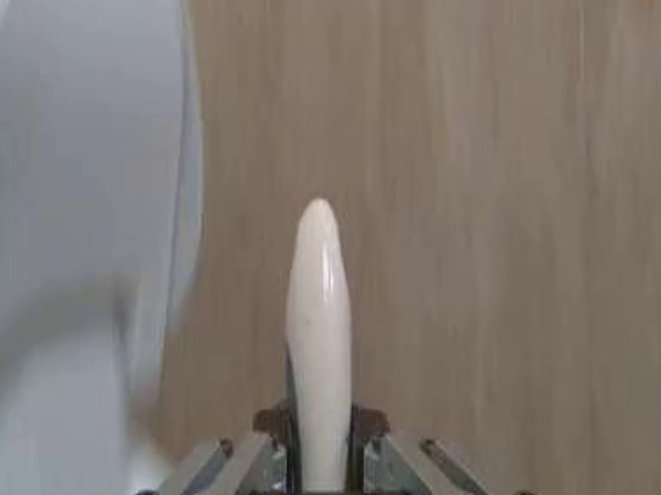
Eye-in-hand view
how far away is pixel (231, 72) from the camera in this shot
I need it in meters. 0.527
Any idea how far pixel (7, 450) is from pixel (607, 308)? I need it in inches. 14.3
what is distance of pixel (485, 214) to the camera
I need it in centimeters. 43.0
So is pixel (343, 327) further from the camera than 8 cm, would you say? yes
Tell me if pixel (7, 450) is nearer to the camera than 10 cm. no
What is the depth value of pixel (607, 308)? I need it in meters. 0.396
